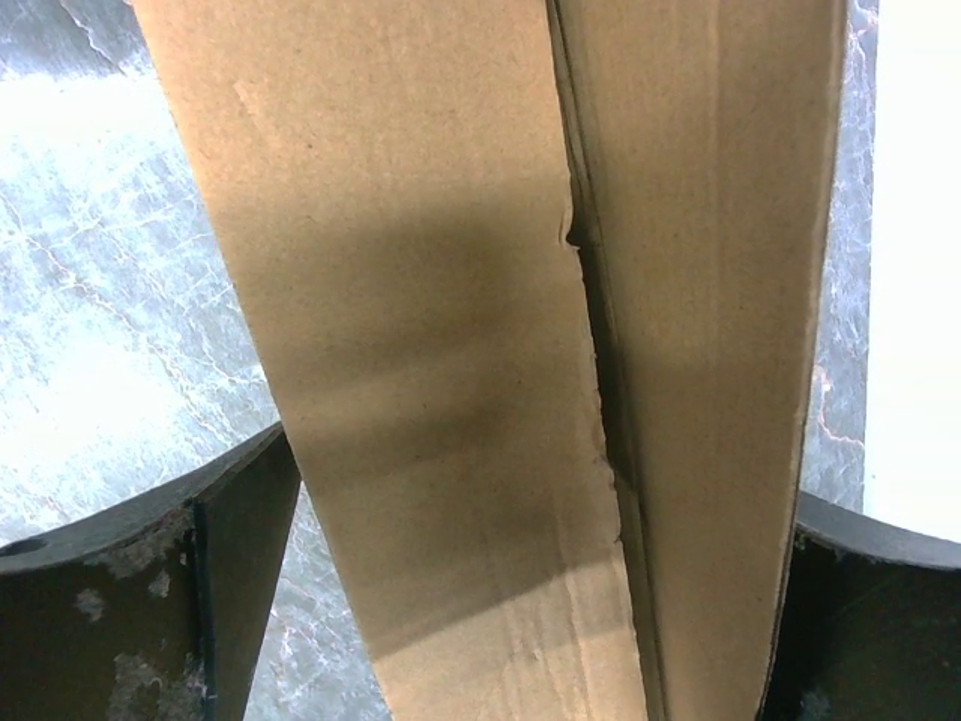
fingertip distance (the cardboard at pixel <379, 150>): 0.08 m
